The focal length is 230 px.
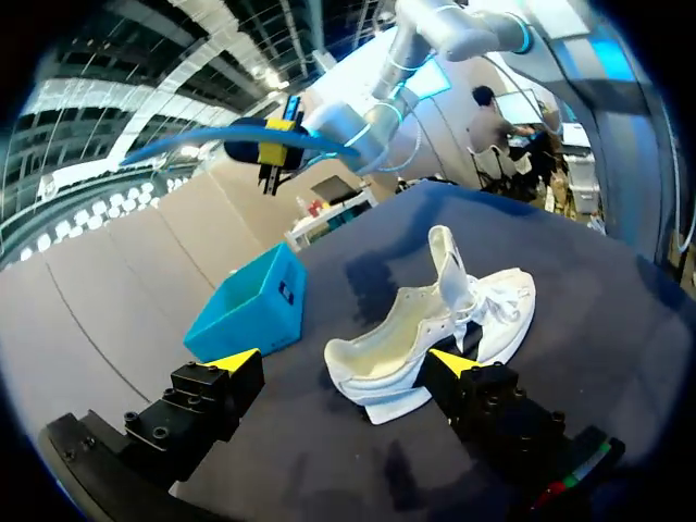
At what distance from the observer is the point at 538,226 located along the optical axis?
0.348m

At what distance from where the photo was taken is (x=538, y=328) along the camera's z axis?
8.44 inches

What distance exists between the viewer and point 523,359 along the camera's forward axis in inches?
7.89

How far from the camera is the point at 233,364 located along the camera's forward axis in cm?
7.8

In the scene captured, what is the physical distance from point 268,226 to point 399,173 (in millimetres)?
1621

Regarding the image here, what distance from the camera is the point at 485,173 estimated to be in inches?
69.29

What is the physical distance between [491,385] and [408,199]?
92.5 cm

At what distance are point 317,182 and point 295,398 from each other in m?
2.225

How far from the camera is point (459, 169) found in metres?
1.899

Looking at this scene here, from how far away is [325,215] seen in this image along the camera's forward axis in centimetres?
181.7

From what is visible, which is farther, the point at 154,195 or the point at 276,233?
the point at 154,195

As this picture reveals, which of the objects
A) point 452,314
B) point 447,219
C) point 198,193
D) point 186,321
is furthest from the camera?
point 198,193

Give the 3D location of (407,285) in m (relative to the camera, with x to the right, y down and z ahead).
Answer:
(0.126, 0.038, 0.457)

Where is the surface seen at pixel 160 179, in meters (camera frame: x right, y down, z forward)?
(-5.541, -2.595, 4.852)

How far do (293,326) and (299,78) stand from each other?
733.0cm

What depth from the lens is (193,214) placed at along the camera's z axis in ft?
7.065

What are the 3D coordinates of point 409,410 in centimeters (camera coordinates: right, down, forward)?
(7.7, 17.4, 23.2)

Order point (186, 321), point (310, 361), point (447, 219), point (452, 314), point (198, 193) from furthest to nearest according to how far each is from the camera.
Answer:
point (198, 193), point (186, 321), point (447, 219), point (310, 361), point (452, 314)

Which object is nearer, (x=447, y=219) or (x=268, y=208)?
(x=447, y=219)

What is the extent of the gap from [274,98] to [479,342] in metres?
7.608

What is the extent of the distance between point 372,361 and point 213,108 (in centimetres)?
716.5

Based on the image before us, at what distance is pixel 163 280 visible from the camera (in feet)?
5.382

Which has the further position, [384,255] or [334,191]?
[334,191]
